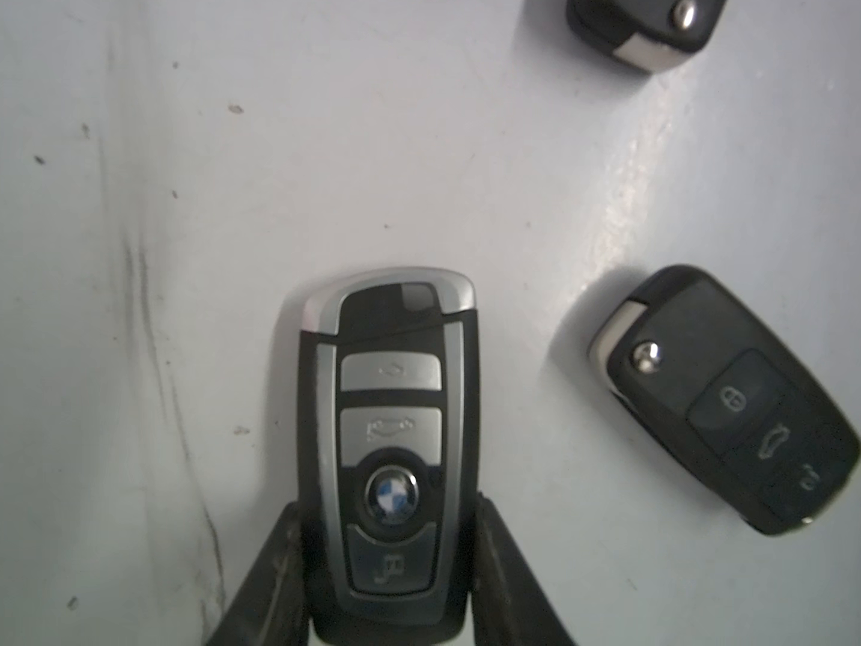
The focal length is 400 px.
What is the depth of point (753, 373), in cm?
9.1
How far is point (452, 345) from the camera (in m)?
0.080
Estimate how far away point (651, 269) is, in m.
0.103
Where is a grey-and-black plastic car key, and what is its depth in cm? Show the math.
Location: (687, 356)
Edge pixels: (626, 298), (829, 501)
Apparent size = sqrt((829 - 626)**2 + (501 - 298)**2) = 287 px
Real size ~ 6.6 cm
Distance from the camera = focal length * real size / apparent size = 400 * 6.6 / 287 = 9.2 cm
